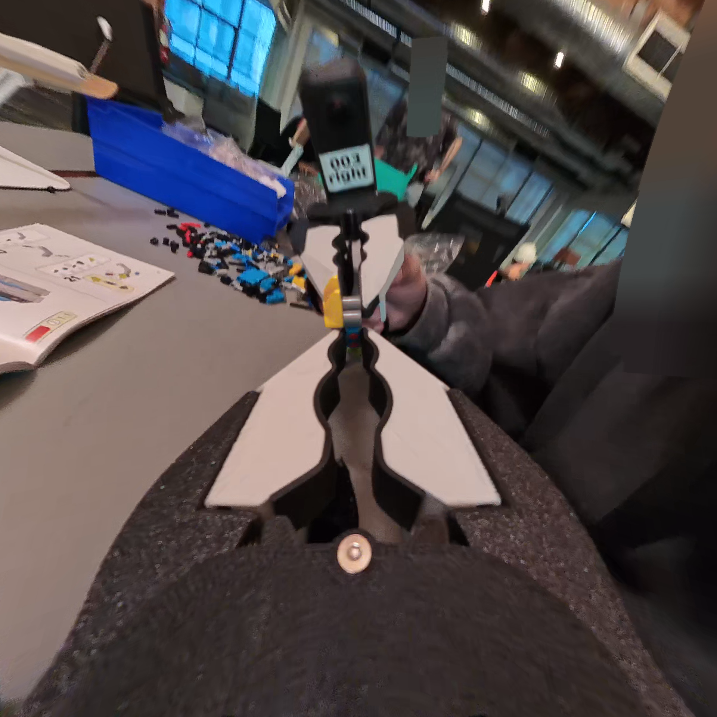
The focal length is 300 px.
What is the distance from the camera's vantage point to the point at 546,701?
38mm

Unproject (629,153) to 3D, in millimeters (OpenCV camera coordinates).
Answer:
(3878, -2942, 4312)

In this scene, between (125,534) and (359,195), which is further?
(359,195)

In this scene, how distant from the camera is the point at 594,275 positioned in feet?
1.12

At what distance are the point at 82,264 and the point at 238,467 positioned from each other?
0.34 metres

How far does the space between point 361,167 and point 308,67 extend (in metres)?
0.07

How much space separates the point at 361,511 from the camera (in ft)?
0.69

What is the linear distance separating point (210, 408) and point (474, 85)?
632.5cm

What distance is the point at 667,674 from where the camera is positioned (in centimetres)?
16.4

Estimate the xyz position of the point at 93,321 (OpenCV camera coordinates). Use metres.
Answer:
(-0.212, -0.030, 0.241)

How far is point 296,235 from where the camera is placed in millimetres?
215

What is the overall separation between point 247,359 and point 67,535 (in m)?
0.17

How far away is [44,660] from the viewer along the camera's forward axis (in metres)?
0.11

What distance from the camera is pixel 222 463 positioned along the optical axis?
0.07 meters

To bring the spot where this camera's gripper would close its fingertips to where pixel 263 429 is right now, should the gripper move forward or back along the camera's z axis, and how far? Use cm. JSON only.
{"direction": "back", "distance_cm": 7.2}

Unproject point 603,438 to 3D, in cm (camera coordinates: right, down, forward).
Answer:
(21.3, 7.0, 26.2)

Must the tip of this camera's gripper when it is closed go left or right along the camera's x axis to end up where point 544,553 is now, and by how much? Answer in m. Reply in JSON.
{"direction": "right", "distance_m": 0.034}

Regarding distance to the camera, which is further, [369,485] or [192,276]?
[192,276]

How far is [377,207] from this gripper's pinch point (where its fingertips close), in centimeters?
11.7

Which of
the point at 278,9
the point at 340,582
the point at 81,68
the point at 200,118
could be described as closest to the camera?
the point at 340,582

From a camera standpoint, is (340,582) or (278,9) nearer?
(340,582)

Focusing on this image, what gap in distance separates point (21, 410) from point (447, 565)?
0.23 meters

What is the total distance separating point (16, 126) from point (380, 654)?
0.82m

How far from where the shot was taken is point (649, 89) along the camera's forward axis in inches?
108.45

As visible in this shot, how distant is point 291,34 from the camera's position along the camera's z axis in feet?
16.36

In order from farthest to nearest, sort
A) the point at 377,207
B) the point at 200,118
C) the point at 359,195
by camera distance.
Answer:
the point at 200,118 > the point at 359,195 > the point at 377,207

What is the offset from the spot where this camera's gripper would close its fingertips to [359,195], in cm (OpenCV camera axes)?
(0.1, -12.1, 9.7)
